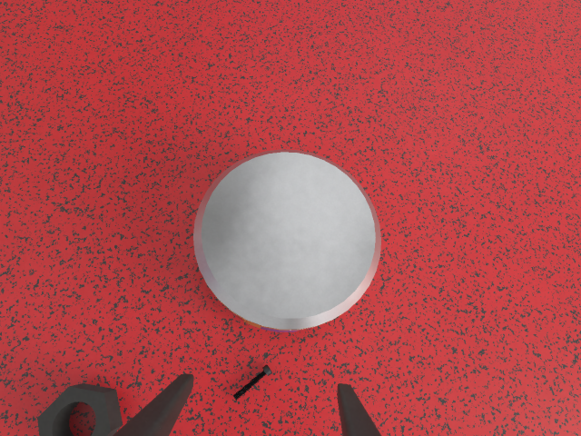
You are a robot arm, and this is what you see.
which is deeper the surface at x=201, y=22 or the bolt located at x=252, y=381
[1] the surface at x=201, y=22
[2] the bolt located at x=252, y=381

1

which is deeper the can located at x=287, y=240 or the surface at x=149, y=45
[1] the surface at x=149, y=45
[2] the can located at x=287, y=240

1

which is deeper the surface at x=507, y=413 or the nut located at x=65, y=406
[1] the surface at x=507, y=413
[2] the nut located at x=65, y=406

1

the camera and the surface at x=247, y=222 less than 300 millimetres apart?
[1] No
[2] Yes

2

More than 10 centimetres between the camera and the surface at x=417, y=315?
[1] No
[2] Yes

2

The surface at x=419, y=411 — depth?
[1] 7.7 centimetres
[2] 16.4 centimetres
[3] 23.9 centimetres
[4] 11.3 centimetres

2

